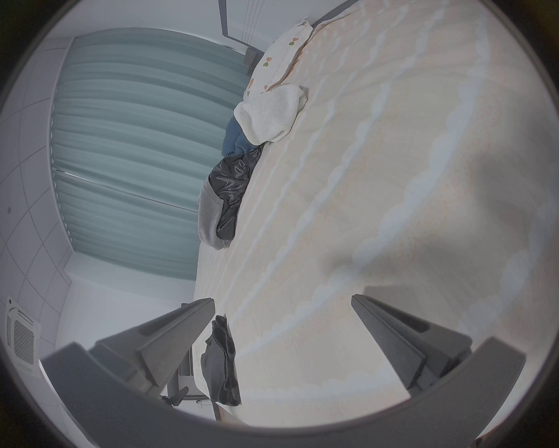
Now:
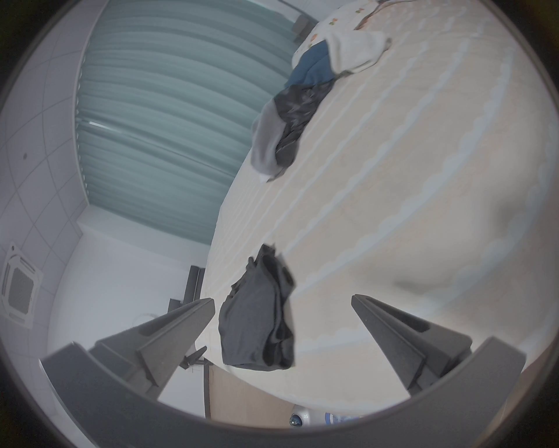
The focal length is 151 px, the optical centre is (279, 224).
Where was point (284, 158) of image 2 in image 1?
[225, 236]
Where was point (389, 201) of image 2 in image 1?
[268, 320]
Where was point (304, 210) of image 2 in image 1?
[236, 295]
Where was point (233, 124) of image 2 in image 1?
[199, 166]
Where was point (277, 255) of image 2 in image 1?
[227, 324]
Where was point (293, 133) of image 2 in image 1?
[231, 208]
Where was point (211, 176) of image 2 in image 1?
[185, 216]
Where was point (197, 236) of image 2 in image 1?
[182, 274]
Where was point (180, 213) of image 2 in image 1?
[162, 253]
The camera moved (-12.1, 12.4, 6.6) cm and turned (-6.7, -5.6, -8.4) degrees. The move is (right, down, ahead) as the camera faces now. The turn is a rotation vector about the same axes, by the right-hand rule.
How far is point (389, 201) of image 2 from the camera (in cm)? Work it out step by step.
Match in image 1: (268, 320)
Lens distortion: too large to triangulate
Depth ≈ 12.8 cm
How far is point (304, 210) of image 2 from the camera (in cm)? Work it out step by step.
Match in image 1: (236, 295)
Lens distortion: too large to triangulate
Depth ≈ 25.1 cm
